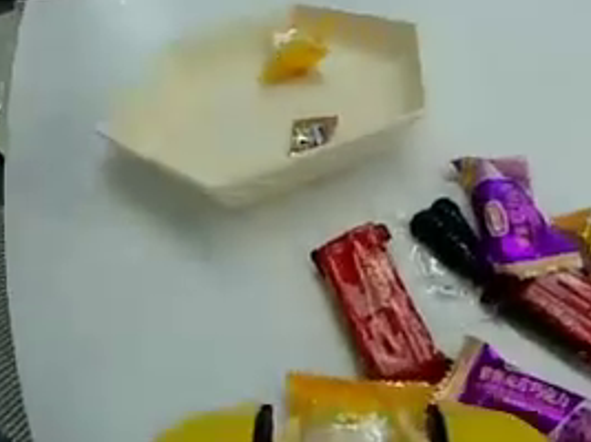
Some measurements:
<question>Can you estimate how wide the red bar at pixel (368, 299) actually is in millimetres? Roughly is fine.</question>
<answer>27 mm</answer>
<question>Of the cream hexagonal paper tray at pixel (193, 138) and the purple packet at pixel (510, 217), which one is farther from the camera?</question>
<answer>the cream hexagonal paper tray</answer>
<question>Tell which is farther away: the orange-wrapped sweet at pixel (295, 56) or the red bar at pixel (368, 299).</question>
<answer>the orange-wrapped sweet</answer>
